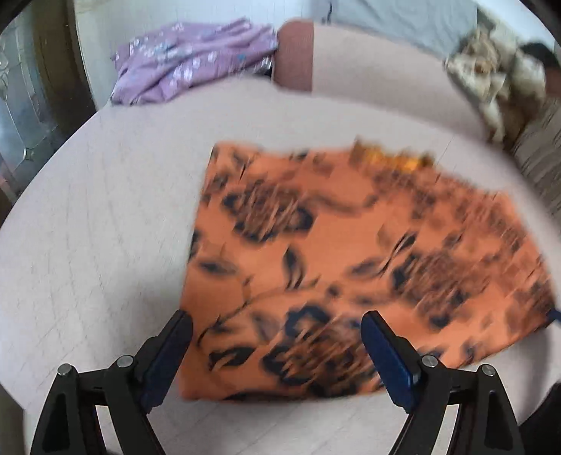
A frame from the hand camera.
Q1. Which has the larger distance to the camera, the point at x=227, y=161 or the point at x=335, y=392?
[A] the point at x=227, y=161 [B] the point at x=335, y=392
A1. [A]

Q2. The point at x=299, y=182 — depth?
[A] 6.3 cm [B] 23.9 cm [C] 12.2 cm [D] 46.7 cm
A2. [B]

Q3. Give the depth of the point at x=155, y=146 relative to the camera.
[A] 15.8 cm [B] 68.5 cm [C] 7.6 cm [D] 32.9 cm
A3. [D]

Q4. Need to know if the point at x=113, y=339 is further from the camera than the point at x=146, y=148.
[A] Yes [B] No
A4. [B]

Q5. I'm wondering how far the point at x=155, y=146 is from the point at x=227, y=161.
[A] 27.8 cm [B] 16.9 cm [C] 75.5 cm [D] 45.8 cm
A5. [B]

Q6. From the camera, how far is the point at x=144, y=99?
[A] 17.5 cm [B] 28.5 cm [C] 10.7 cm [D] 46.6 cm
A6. [D]

